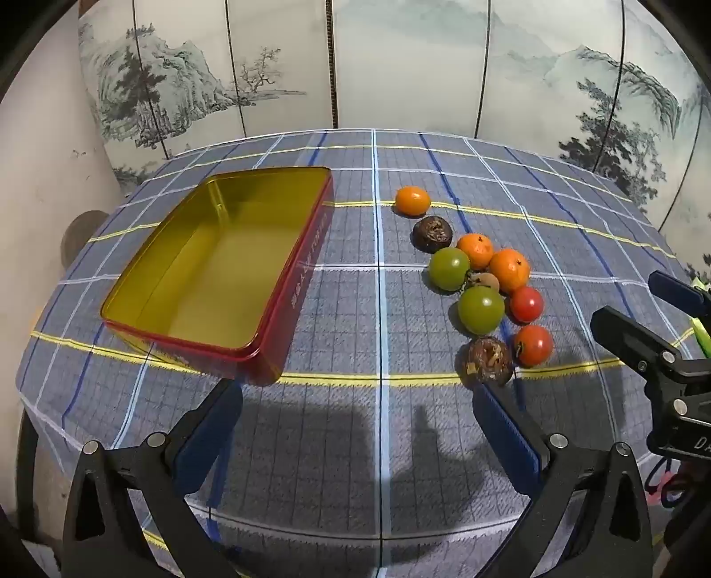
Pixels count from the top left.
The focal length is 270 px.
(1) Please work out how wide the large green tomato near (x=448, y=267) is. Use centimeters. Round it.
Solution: 3
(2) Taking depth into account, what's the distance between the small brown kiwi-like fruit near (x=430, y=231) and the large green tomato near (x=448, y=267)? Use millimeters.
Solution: 56
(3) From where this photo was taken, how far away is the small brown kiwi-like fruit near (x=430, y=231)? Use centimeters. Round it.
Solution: 25
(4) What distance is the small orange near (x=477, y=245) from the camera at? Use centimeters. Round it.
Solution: 23
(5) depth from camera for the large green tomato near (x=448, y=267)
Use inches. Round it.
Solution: 8
